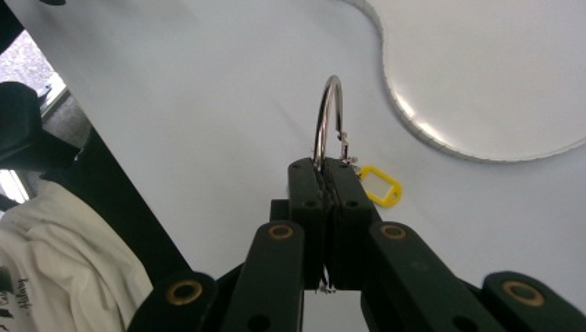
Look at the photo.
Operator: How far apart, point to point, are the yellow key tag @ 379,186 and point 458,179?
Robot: 5.8 centimetres.
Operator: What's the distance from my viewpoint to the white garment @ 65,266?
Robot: 34.5 centimetres.
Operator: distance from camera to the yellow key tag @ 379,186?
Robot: 24.1 centimetres.
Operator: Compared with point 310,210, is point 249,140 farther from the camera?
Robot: Yep.
